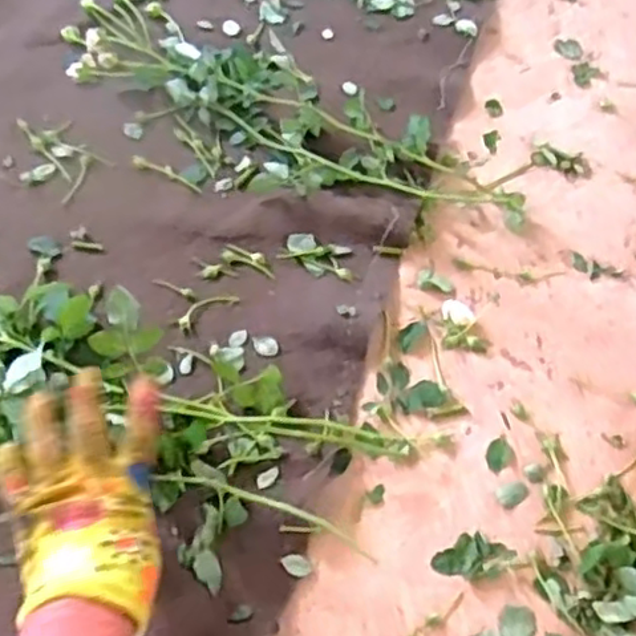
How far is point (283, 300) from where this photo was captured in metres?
0.700

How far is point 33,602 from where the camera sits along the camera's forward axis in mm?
483

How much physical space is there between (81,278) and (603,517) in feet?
1.528

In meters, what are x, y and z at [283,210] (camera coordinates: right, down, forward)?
(-0.031, -0.098, 0.739)

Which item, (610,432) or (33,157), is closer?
(610,432)

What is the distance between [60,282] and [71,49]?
0.290 m

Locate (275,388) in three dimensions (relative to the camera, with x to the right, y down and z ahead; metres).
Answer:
(-0.034, 0.056, 0.655)

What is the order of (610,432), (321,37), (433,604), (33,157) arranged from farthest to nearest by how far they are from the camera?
1. (321,37)
2. (33,157)
3. (610,432)
4. (433,604)

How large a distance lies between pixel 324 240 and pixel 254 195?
78 millimetres

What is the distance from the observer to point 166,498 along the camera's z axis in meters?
0.621

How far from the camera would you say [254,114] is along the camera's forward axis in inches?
31.10

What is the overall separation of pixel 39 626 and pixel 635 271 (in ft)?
1.858

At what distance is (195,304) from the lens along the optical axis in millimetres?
700

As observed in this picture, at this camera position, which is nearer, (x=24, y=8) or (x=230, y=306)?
(x=230, y=306)

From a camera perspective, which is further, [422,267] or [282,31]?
[282,31]

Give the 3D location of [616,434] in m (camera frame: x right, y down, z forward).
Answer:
(0.242, 0.094, 0.667)

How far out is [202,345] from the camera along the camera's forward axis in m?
0.681

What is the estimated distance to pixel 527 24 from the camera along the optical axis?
886 millimetres

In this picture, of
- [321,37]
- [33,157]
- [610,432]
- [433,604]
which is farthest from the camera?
[321,37]

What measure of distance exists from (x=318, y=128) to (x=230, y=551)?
39.8 centimetres

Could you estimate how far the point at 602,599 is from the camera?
0.600 meters

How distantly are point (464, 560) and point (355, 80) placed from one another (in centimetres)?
47.7

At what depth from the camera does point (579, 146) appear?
2.629 ft
